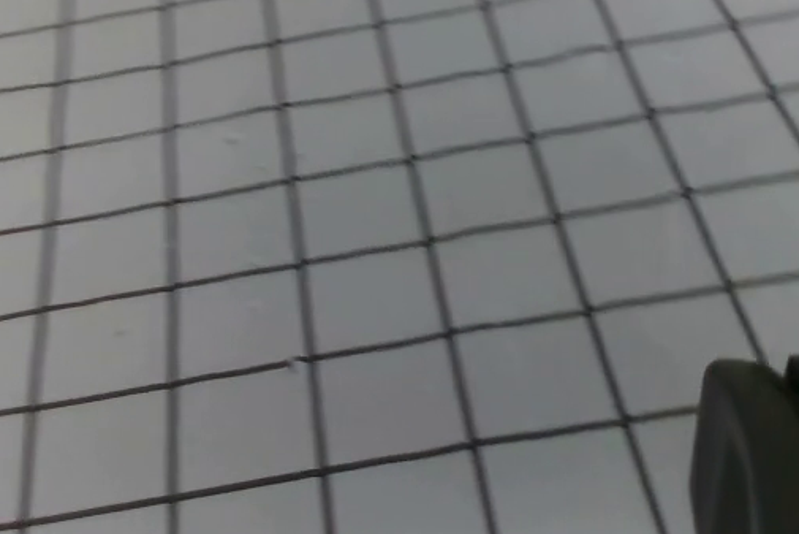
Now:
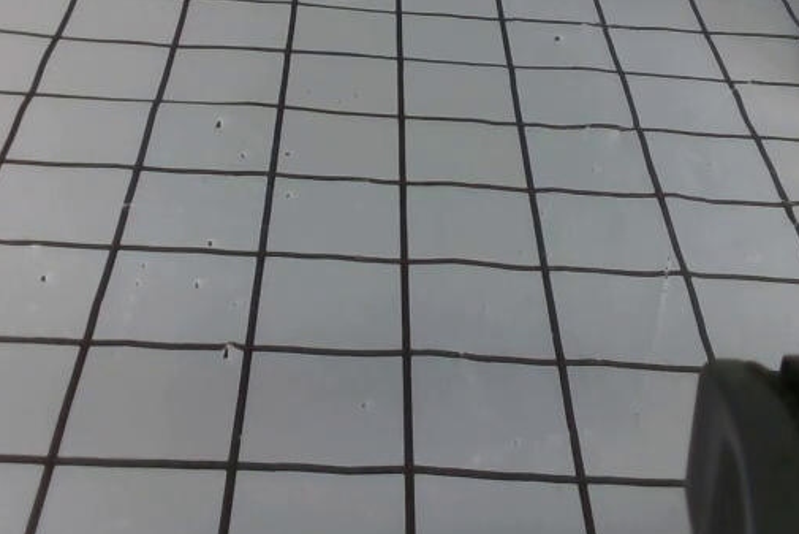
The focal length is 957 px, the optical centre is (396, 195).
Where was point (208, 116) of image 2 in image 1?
[219, 133]
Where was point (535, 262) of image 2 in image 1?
[546, 214]
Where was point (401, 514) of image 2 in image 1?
[473, 482]
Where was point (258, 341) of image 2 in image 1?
[318, 350]
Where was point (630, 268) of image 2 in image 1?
[633, 197]
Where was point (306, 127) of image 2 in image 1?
[311, 123]
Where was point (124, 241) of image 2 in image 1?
[177, 279]
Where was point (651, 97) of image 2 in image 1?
[625, 4]
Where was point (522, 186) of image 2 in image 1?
[520, 136]
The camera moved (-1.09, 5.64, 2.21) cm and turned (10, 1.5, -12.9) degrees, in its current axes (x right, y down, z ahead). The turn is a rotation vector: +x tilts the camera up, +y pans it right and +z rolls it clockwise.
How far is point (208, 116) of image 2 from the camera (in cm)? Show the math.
Match in image 1: (219, 133)
Lens distortion: small
Without the rotation = (219, 133) rotated by (-10, -1.5, 12.9) degrees = (193, 258)
Shift in y = 258 − 116 = 142 px
Pixels from centre = 258 − 195 = 63 px
Depth = (focal length × move down − pixels from centre × move ahead) ÷ shift = (957 × 5.64 − 63 × 2.21) ÷ 142 = (5397.48 − 139.23) ÷ 142 = 5258.25 ÷ 142 = 37.0 cm
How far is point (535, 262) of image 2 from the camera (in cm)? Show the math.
Match in image 1: (546, 214)
Lens distortion: small
Without the rotation = (546, 214) rotated by (-10, -1.5, 12.9) degrees = (496, 413)
Shift in y = 413 − 262 = 151 px
Pixels from centre = 413 − 195 = 218 px
Depth = (focal length × move down − pixels from centre × move ahead) ÷ shift = (957 × 5.64 − 218 × 2.21) ÷ 151 = (5397.48 − 481.78) ÷ 151 = 4915.7 ÷ 151 = 32.6 cm
